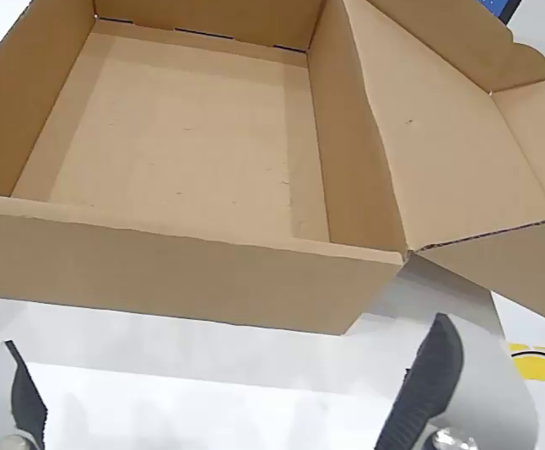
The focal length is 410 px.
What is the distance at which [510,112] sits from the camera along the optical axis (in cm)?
44.1

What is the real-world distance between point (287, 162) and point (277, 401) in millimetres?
178

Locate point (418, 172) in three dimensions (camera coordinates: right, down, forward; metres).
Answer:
(0.079, -0.027, 0.239)

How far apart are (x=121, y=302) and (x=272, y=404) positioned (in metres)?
0.094

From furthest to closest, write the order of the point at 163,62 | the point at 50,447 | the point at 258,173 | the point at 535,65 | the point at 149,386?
1. the point at 535,65
2. the point at 163,62
3. the point at 258,173
4. the point at 149,386
5. the point at 50,447

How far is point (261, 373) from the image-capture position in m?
0.203

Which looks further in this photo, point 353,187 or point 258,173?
point 258,173

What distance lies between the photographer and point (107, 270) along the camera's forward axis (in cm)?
18.3

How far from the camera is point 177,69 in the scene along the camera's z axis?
14.33 inches

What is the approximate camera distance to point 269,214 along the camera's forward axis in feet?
0.897

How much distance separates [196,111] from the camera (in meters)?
0.331

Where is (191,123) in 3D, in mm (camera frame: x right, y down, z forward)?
(-64, -74, 320)

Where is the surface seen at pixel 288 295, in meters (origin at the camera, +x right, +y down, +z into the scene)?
(0.006, 0.037, 0.199)

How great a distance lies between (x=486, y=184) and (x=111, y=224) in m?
0.254

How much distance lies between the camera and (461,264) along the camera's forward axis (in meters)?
0.198

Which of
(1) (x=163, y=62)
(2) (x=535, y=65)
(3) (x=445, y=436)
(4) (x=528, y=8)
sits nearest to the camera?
(3) (x=445, y=436)

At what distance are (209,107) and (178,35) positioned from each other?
11.2cm

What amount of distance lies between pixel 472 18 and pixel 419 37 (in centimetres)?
5.1

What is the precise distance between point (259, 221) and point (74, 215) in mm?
128

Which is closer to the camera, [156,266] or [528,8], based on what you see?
[156,266]

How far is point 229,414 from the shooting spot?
18.4 cm

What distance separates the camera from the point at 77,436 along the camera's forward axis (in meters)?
0.160

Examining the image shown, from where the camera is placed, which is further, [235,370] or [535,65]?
[535,65]
